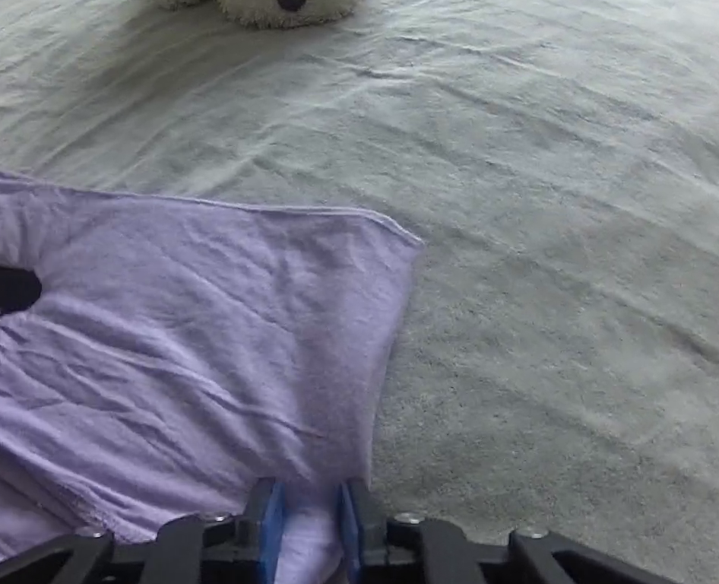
1. The surface at [9, 487] from the surface at [419, 160], distance? In mm, please. Tell me briefly.
228 mm
2. I'd like to know which is nearer the camera: the surface at [549, 369] or the surface at [571, 216]. Tell me briefly.
Going with the surface at [549, 369].
3. the depth at the surface at [294, 39]? In mm, please. Answer in a sentence.
It's about 379 mm away.
4. Report the depth value at the surface at [9, 487]. In mm, please. Answer in a sentence.
The camera is 149 mm from the surface at [9, 487].
5. What distance separates the surface at [430, 418] from the camera? In mm, please. Answer in a sentence.
The depth is 176 mm.
6. Given the surface at [419, 160] and the surface at [169, 316], return the one farther from the camera. Answer in a sentence.
The surface at [419, 160] is more distant.
